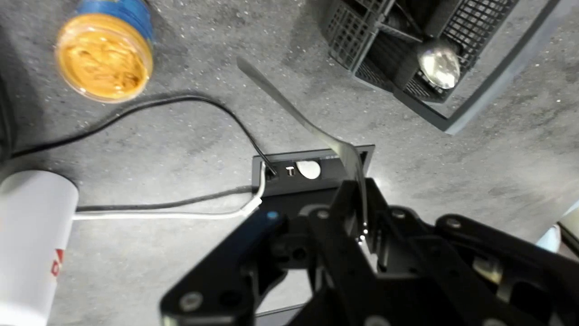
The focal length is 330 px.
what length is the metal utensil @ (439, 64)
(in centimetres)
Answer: 5.6 cm
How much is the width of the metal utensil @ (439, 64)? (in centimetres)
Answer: 3.9 cm
